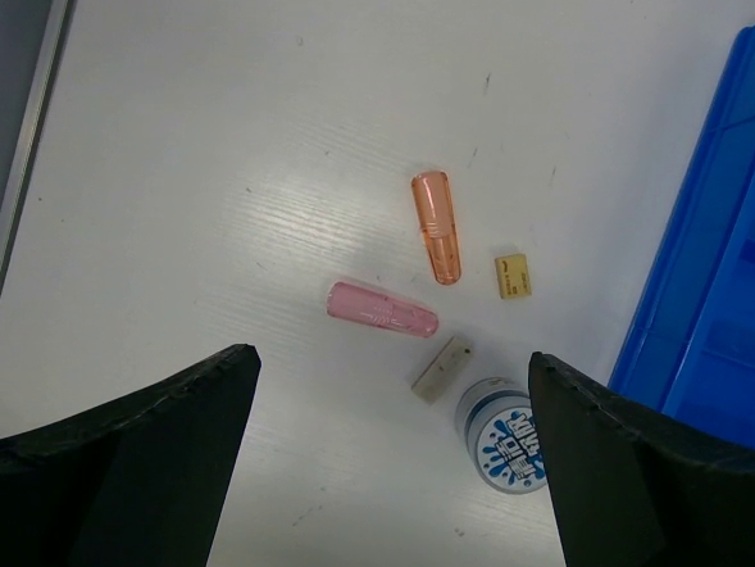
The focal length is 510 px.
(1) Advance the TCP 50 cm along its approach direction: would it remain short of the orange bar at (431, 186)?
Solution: no
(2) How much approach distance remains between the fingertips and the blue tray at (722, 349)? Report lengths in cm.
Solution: 15.2 cm along the approach axis.
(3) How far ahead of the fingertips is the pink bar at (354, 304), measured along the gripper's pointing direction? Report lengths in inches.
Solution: About 6.1 in, forward only.
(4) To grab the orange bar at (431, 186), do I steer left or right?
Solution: Hmm, right.
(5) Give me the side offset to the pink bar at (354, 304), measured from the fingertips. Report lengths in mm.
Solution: 37 mm left, roughly.
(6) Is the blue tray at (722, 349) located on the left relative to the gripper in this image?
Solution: no
